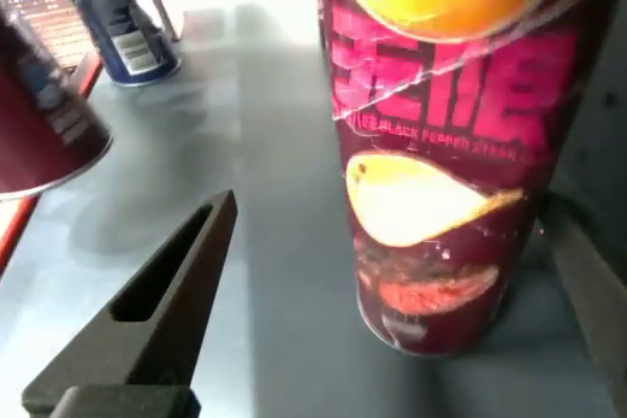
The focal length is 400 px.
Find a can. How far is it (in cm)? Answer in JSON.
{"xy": [140, 58], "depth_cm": 35.7}
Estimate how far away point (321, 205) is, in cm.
26.1
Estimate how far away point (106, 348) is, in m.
0.070
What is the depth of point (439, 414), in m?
0.172
